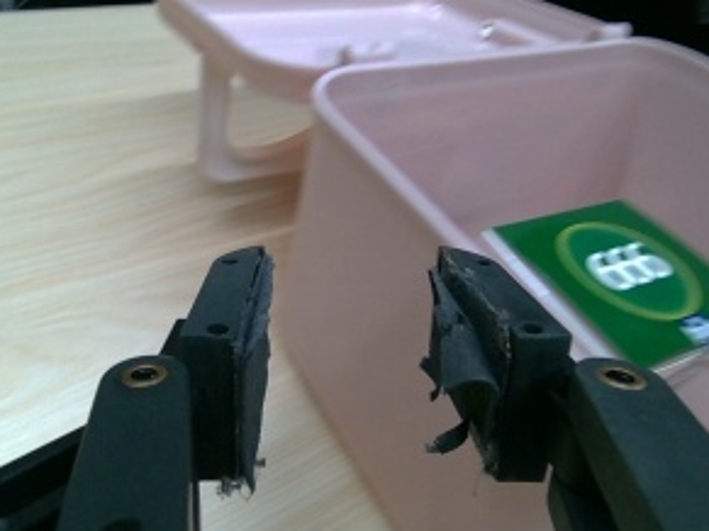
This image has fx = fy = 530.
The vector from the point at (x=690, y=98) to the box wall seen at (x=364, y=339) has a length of 21.6 centimeters.
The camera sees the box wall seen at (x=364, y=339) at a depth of 18.2 centimeters.
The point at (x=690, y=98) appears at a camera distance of 27.5 centimeters.
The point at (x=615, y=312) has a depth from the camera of 19.6 centimeters.
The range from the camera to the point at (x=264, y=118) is 38.7 centimeters.
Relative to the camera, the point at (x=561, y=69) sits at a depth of 25.1 centimeters.
